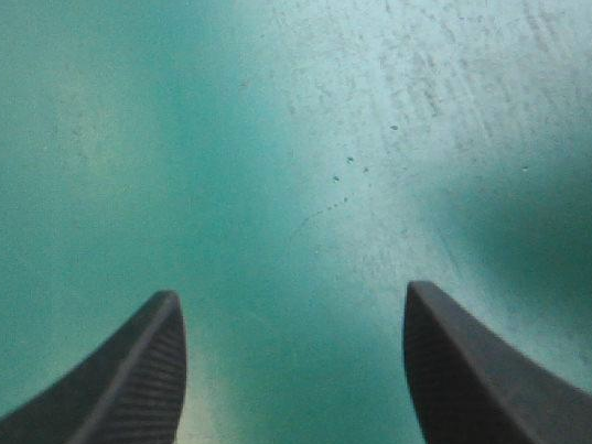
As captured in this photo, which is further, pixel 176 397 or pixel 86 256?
pixel 86 256

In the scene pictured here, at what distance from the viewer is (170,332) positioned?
108 mm

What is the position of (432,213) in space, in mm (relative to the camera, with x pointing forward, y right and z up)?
(291, 72, 5)

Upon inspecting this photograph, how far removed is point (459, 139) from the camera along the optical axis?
0.975ft

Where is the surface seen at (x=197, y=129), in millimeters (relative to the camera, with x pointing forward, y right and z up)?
(321, -58, 55)

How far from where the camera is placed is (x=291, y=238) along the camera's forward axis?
299 millimetres

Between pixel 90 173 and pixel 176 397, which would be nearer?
pixel 176 397

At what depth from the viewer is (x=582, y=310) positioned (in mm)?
272

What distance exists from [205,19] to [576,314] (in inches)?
10.48

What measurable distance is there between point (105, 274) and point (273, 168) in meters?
0.113

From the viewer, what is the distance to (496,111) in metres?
0.297

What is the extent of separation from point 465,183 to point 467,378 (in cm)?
22.1

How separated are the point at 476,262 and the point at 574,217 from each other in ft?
0.177

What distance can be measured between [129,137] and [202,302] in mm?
111

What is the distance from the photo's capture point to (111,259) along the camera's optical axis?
1.021 ft

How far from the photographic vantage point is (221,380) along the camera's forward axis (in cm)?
28.9

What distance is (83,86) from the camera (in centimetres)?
33.8

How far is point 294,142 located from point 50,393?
243mm

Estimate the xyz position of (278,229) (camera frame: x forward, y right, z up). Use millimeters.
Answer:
(301, -10, -4)

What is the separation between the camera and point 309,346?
286 mm
